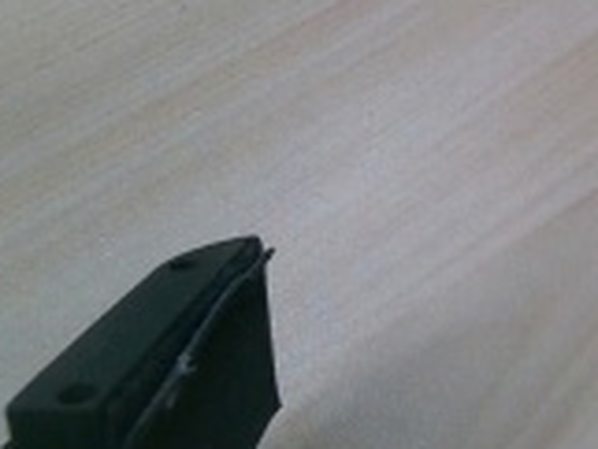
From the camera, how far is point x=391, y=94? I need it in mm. 160 millimeters
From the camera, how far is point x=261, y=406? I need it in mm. 98 millimeters
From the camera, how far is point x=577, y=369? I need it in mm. 135 millimeters
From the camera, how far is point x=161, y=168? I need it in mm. 152 millimeters
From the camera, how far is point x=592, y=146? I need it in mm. 155 millimeters
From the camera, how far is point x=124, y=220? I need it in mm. 148 millimeters
